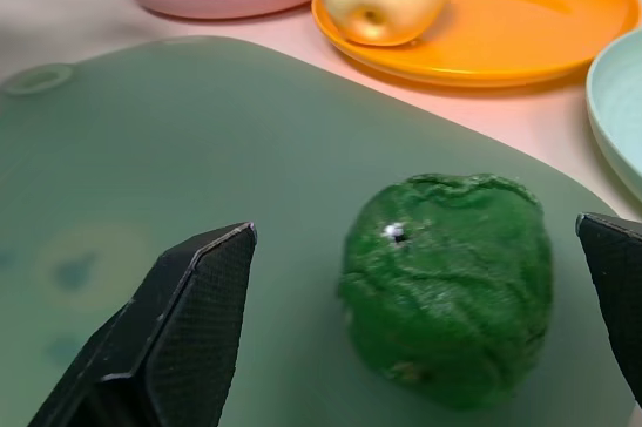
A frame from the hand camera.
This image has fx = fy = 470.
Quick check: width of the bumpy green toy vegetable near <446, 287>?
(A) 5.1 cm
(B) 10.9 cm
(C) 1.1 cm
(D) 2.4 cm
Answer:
A
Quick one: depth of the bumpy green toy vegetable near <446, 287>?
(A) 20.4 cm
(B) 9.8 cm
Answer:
B
